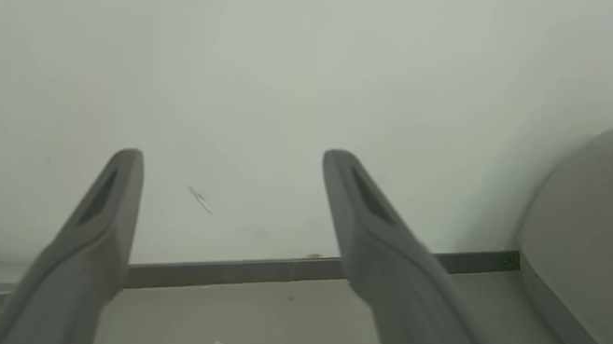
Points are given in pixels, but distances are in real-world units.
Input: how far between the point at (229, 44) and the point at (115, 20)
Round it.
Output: 13 centimetres
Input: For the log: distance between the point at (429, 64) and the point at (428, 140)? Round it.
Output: 12 centimetres
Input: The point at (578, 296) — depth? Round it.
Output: 67 centimetres
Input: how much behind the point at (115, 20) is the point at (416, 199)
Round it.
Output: 27 centimetres
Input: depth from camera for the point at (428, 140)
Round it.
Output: 67 centimetres
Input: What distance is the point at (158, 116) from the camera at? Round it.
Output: 56 centimetres
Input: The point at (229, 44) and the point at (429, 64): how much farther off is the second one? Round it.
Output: 8 centimetres
